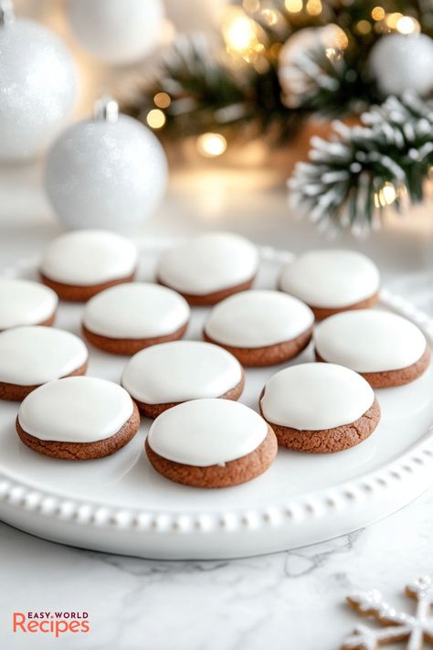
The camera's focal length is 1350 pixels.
Figure out the length of the glazed cookie at (210, 443). [meters]
0.058 m
Edge to edge, how wide is the white christmas ornament at (105, 172)? [meters]
0.076 m
Report the depth value at the glazed cookie at (210, 443). [meters]
0.600 m
What's the span of the white icing glaze at (181, 372) along its longest direction? [meters]
0.058 m
